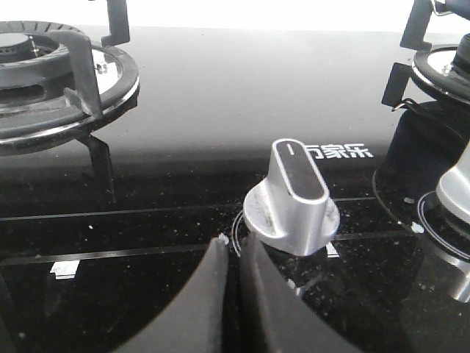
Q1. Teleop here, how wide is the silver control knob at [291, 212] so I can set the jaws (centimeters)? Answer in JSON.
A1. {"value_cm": 3.9}

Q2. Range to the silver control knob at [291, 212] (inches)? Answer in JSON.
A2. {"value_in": 5.6}

